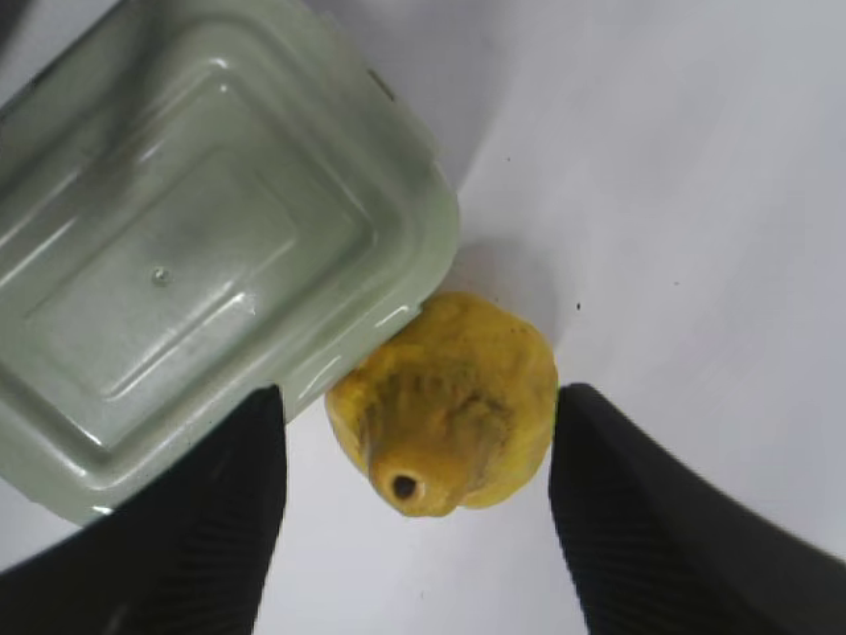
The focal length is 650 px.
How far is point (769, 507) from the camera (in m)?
0.283
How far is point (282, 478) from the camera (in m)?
0.115
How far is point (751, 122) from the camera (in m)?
0.242
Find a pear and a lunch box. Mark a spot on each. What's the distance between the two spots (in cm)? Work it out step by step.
Pear: at (450, 398), depth ≈ 18.6 cm
Lunch box: at (200, 253), depth ≈ 17.7 cm
Offset across the image ≈ 8.0 cm
Depth offset = 18.6 - 17.7 = 0.9 cm
Total distance = sqrt(offset across the image^2 + depth offset^2) = sqrt(8.0^2 + 0.9^2) = 8.1 cm
